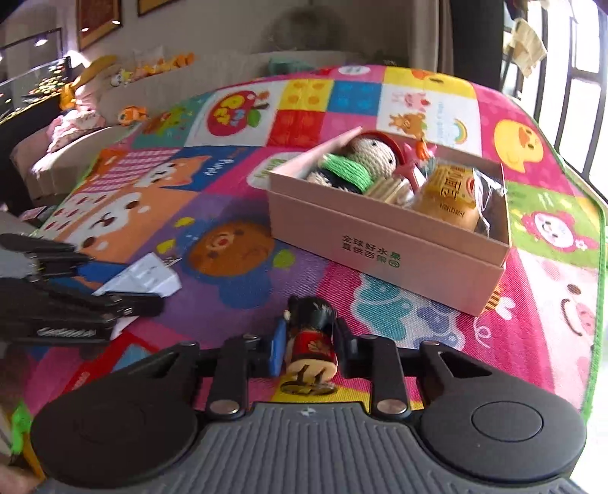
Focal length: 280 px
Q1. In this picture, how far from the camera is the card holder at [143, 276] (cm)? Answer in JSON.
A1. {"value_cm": 21}

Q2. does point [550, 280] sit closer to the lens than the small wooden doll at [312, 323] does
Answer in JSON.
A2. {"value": false}

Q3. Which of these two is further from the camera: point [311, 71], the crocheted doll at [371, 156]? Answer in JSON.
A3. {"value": "point [311, 71]"}

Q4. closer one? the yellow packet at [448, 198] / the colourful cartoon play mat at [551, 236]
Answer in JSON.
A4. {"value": "yellow packet"}

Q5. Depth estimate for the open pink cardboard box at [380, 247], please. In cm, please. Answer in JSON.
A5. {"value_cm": 21}

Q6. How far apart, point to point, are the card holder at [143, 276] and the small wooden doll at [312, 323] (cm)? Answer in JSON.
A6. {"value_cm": 16}

